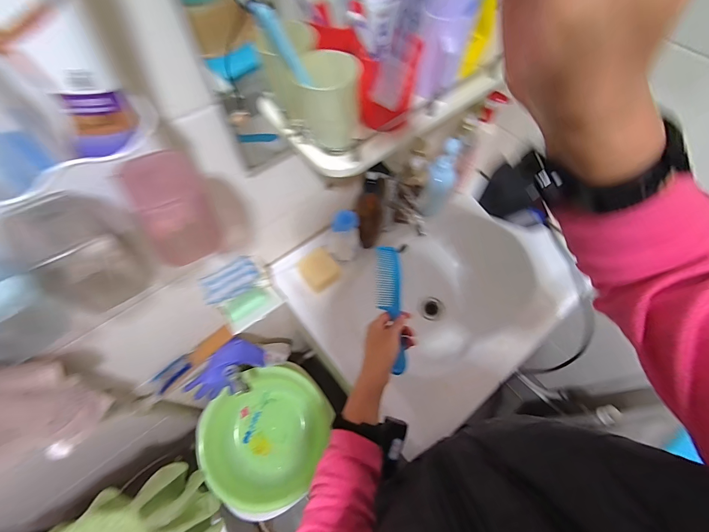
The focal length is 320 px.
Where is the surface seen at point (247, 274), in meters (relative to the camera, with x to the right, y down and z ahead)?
(-0.198, 0.016, 0.595)

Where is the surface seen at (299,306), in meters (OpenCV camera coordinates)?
(-0.115, 0.086, 0.671)

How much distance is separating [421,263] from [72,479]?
1.106 m

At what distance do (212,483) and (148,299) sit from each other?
1.836 feet

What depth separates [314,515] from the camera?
1.108ft

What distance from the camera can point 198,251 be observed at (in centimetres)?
34.6

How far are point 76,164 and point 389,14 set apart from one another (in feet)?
1.232

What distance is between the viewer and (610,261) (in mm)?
241

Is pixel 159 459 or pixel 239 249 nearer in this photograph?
pixel 239 249

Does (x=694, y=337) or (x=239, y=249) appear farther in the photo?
(x=239, y=249)

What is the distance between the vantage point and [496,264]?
76.9 cm

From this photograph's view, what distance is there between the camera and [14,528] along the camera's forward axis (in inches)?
29.57

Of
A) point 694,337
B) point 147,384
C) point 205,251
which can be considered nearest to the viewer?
point 694,337

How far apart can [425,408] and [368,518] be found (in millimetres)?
267

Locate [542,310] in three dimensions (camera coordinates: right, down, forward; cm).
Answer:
(42.3, 10.0, 72.0)

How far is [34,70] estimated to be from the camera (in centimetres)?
23.4

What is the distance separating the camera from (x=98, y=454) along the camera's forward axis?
0.919 metres

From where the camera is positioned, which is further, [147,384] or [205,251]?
[147,384]

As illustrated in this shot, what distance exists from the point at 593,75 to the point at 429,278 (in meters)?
0.772

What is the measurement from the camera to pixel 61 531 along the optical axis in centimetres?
57.5

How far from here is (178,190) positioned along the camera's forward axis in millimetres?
304

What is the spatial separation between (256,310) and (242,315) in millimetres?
28

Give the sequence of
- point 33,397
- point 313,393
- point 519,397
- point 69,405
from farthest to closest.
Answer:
point 519,397 > point 313,393 > point 69,405 > point 33,397
